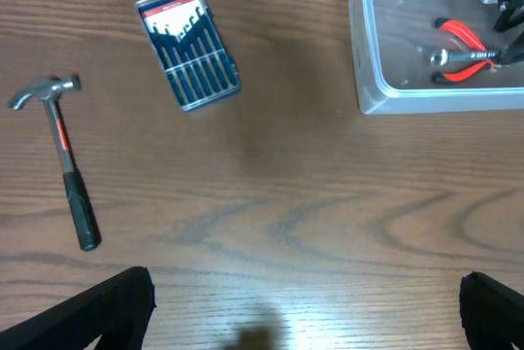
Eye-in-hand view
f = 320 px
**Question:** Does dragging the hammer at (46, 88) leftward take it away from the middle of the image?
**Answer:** yes

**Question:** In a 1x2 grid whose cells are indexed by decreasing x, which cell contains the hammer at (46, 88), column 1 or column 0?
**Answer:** column 1

